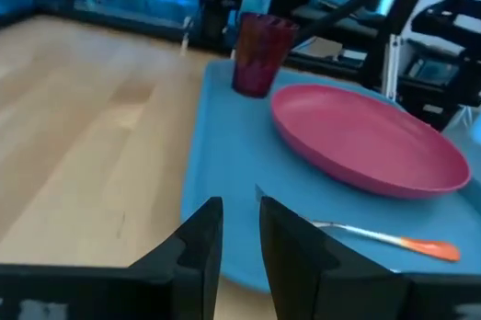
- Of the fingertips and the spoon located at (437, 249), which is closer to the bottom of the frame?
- The spoon located at (437, 249).
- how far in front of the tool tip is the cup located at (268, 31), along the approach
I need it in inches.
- 14.1 in.
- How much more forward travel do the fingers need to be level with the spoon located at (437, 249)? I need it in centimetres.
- 13.4 cm.
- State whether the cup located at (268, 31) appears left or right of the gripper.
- Right.
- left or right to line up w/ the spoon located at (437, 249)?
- Right.
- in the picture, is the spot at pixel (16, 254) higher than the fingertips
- No.
